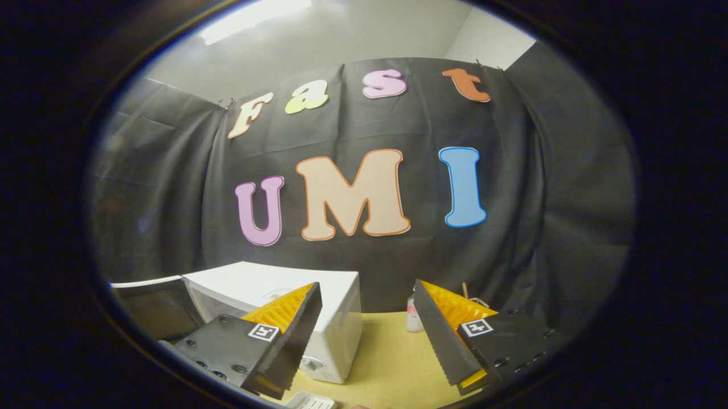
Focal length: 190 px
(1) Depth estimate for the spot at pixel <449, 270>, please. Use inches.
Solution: 22.1 in
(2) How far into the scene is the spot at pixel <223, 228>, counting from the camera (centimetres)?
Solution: 70.5 cm
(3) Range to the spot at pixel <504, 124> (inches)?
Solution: 21.6 in
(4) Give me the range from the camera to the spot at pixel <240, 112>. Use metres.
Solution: 0.778 m
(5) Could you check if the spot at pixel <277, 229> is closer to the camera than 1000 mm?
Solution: yes
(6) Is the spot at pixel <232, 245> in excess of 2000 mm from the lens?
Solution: no
